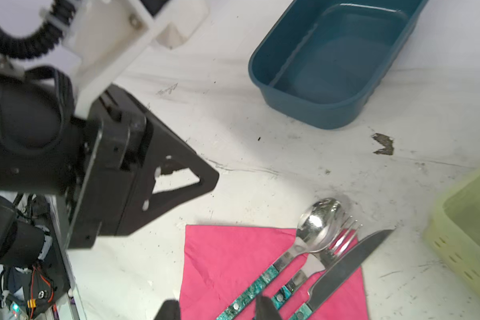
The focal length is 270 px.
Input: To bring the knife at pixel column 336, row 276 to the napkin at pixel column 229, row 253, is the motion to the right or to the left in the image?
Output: left
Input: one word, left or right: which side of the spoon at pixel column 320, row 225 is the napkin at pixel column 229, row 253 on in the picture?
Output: left
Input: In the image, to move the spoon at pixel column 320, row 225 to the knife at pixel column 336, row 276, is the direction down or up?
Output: down
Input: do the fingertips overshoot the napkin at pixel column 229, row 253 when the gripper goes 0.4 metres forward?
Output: yes
